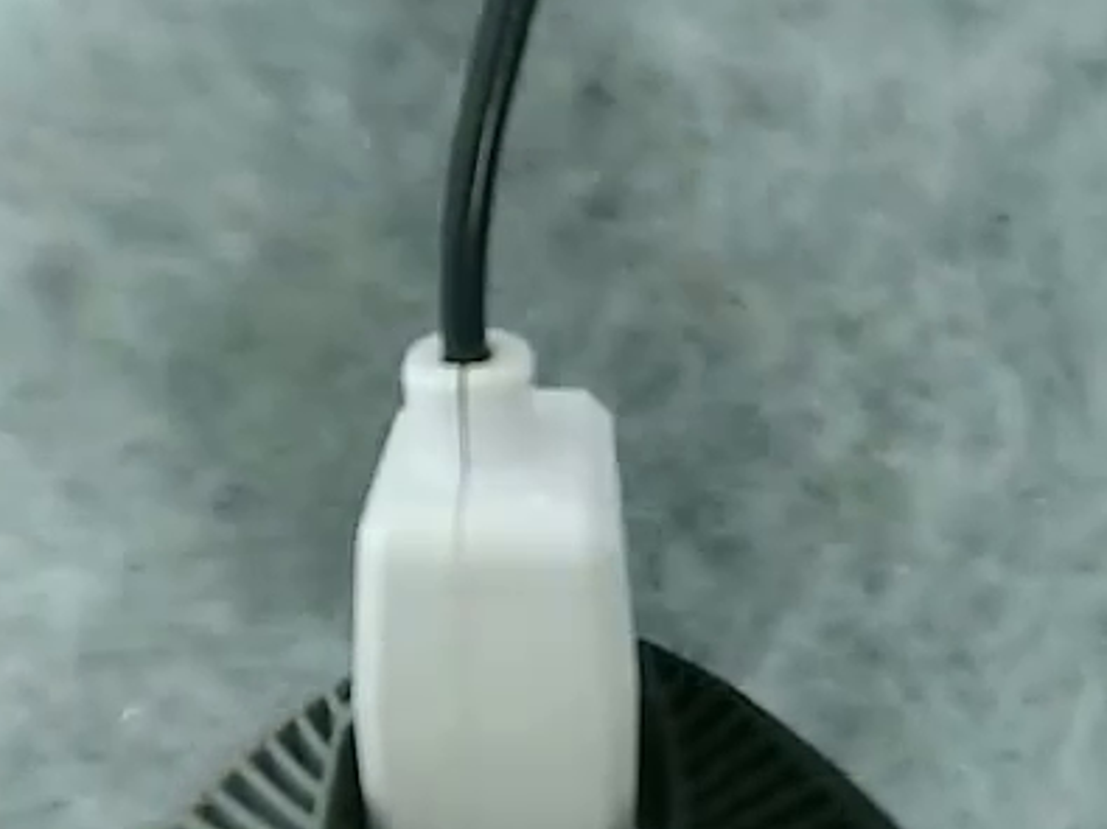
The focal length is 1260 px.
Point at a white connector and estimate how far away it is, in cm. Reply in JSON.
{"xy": [494, 623], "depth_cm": 10.6}
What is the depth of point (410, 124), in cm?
14.0
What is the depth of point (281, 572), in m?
0.146
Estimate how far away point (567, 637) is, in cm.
10.6
